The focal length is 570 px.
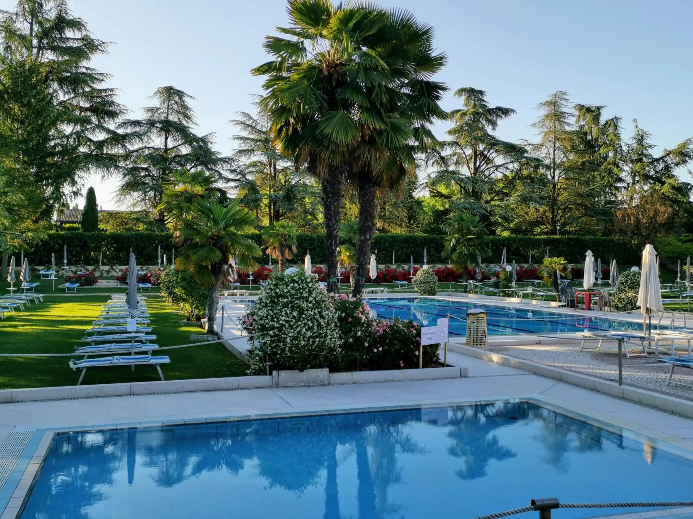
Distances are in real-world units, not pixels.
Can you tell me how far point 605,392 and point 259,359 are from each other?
5.31m

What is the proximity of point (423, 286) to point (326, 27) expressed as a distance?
1660cm

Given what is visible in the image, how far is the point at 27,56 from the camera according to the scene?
99.2 ft

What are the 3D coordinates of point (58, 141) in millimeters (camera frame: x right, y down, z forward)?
(-16492, -6754, 32875)

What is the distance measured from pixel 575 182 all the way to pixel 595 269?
30.4 ft

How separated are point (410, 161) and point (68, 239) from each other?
2357 centimetres

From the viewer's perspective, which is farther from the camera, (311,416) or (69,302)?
(69,302)

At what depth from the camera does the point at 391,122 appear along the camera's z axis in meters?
12.9

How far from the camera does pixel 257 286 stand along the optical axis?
30125mm

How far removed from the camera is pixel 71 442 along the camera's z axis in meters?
6.14

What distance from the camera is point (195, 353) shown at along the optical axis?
11.1 m

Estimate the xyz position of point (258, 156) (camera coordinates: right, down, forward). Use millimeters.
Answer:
(-5941, -6919, 38594)

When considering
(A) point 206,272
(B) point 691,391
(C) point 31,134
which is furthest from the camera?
(C) point 31,134

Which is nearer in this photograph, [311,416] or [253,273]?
[311,416]

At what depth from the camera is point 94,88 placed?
33.7 m

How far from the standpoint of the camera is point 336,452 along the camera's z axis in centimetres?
627

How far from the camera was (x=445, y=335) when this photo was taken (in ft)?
32.9

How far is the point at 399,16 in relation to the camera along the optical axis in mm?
13109

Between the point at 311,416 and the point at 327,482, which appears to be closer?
the point at 327,482

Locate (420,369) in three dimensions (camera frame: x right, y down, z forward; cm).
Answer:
(127, 188, 976)

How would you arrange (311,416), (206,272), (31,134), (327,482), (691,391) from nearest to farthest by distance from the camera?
(327,482), (311,416), (691,391), (206,272), (31,134)

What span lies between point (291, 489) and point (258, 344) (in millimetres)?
3990

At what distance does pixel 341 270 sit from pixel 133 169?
14.1 metres
